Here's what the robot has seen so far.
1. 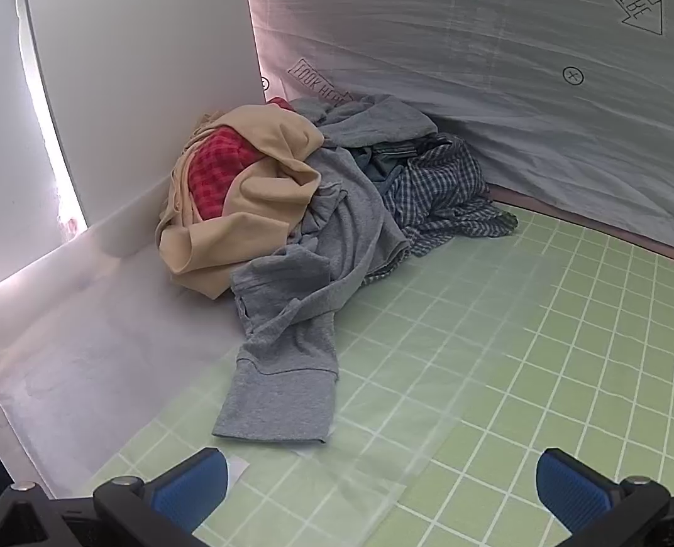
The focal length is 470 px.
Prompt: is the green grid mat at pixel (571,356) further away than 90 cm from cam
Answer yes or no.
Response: no

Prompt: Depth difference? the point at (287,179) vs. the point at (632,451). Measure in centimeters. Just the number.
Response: 22.2

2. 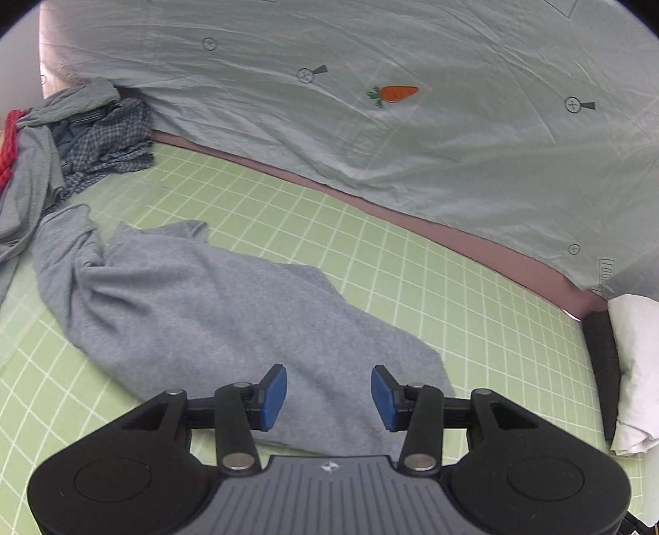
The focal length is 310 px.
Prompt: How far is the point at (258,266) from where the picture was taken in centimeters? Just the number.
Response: 33.5

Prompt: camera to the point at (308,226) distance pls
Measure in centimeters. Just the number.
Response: 45.8

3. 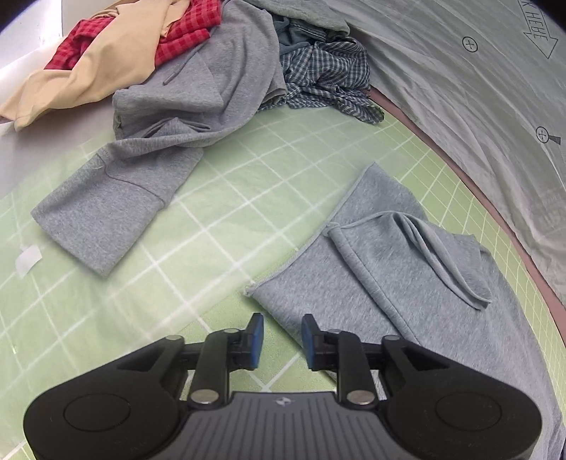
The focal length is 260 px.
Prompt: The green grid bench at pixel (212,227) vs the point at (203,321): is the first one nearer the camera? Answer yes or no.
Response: no

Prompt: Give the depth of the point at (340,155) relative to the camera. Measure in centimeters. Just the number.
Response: 29.6

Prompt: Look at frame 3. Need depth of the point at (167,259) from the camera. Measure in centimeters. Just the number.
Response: 18.1

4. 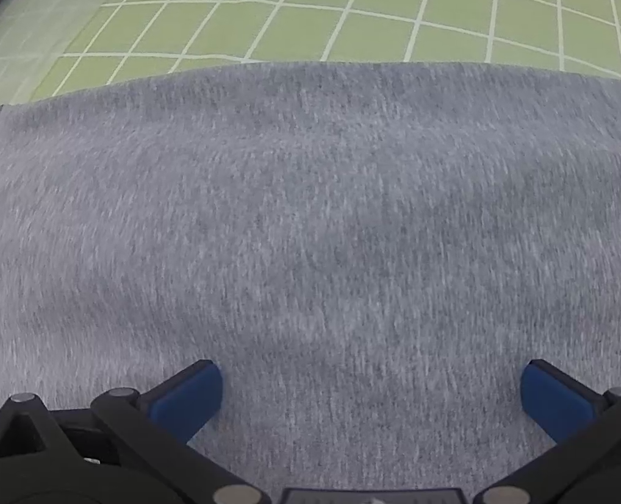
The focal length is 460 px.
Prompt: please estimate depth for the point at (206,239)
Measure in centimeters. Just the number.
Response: 16.2

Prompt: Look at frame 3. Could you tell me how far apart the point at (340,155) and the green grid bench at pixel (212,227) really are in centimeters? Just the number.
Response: 18.5

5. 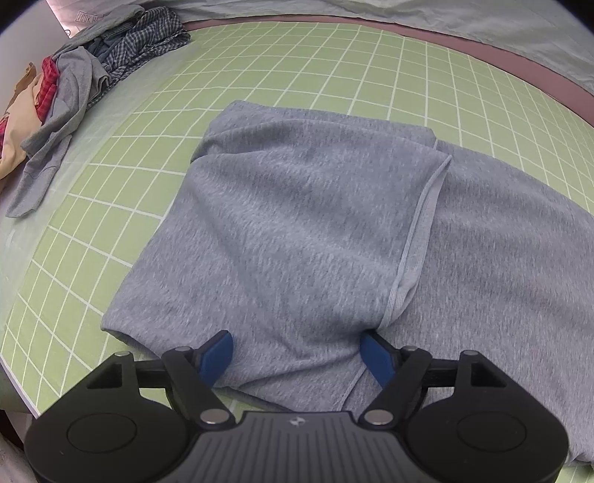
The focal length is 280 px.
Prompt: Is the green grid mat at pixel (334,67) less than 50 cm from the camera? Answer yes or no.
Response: yes

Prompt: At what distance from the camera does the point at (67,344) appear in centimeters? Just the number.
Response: 17.6

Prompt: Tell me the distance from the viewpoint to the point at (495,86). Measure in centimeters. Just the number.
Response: 26.1

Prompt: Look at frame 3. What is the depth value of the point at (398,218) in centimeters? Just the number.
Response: 24.9

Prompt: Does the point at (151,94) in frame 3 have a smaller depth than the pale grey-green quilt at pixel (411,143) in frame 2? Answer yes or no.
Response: yes

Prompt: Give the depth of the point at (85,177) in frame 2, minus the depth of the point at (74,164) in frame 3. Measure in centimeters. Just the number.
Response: 20.6

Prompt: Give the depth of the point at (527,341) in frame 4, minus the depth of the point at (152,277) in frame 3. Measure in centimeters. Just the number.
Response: -3.6

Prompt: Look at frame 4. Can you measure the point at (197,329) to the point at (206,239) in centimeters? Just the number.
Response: 3.2

